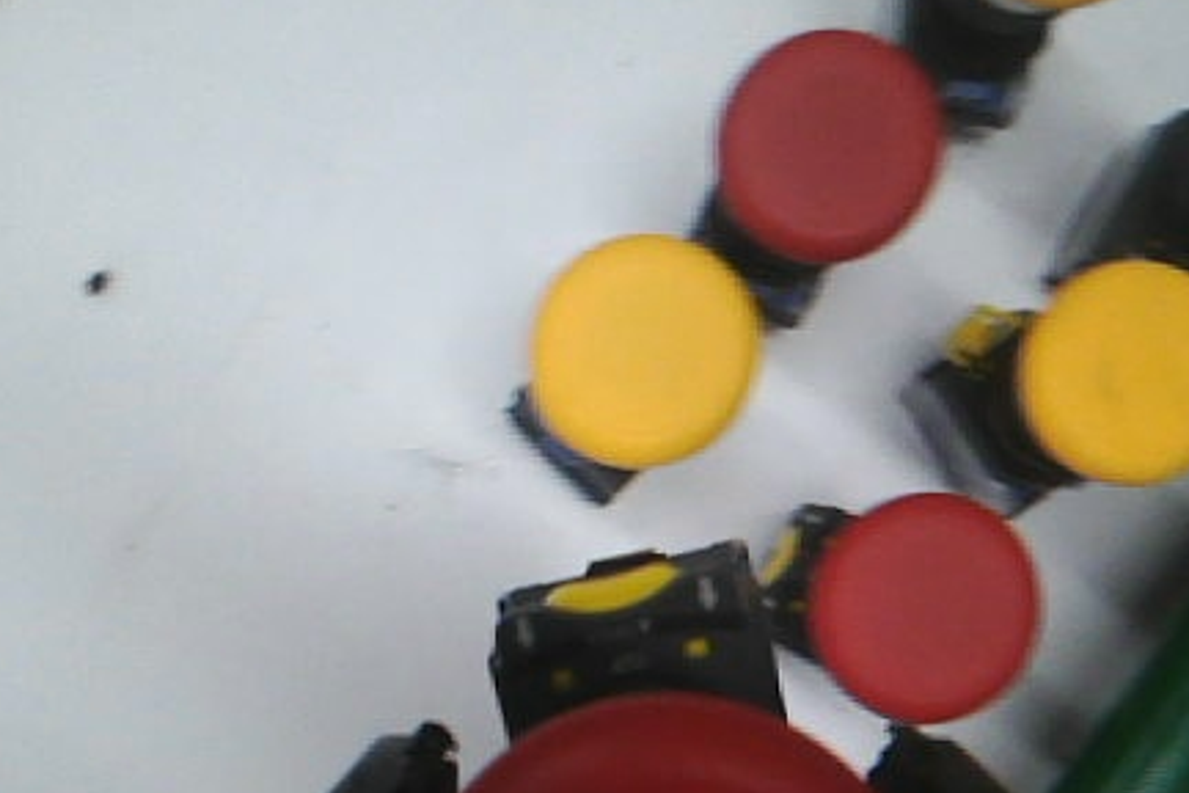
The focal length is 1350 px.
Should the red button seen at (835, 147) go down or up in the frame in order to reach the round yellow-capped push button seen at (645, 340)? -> down
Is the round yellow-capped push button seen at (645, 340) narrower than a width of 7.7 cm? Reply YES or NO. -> YES
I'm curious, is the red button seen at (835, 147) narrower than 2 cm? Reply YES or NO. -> NO
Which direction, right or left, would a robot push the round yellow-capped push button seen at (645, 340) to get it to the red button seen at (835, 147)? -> right
